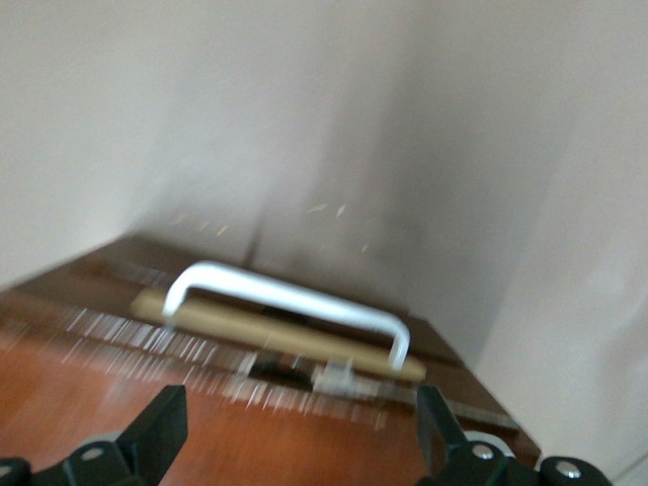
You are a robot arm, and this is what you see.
How far forward is the white handle, measured from the fingertips along where the gripper points? Answer in m. Just the number.
Answer:
0.086
In the wrist-mounted camera's picture, how far above or below the tool's aim does the white handle appear? Answer in m.
Answer:
0.037 up
Should the jaws be shifted right to match up with the white handle? Yes or no?
Answer:
no
